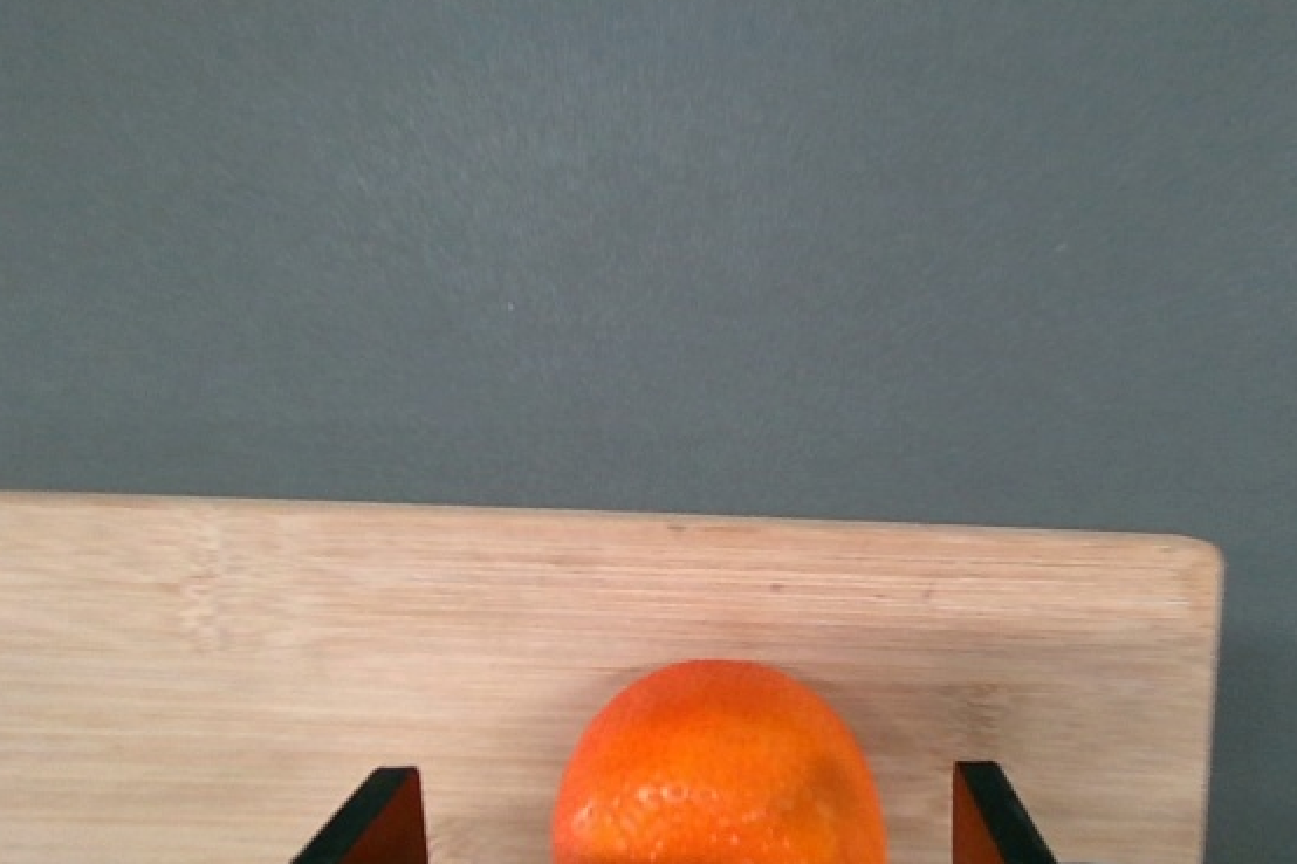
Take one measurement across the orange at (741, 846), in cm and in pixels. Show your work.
Actual size ≈ 6.2 cm
Opposite edges: (553, 846), (886, 846)
Size in pixels = 886 - 553 = 333 px
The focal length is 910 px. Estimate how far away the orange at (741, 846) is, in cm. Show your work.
Distance = focal length · actual size / size in pixels = 910 · 6.2 / 333 = 16.9 cm
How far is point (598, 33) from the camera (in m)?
0.221
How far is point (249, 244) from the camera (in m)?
0.223
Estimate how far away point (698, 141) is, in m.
0.223
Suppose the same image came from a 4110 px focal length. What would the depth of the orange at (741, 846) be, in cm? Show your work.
Distance = focal length · actual size / size in pixels = 4110 · 6.2 / 333 = 76.5 cm
